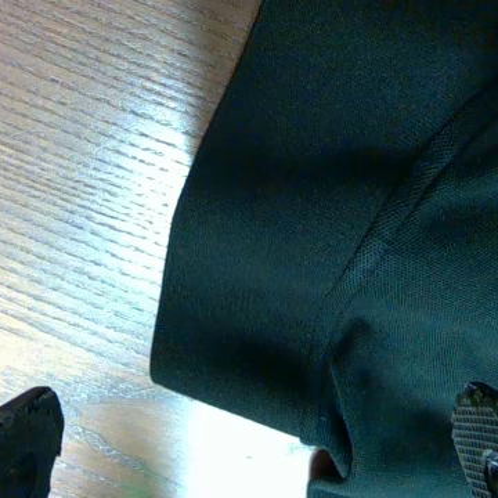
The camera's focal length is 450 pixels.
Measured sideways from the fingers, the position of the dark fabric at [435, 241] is 60 millimetres right.
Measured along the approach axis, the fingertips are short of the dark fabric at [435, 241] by 66 millimetres.
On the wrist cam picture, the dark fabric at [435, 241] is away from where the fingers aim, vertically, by 8 millimetres up.
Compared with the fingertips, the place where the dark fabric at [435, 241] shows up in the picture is higher.
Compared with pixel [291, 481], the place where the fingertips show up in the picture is higher.
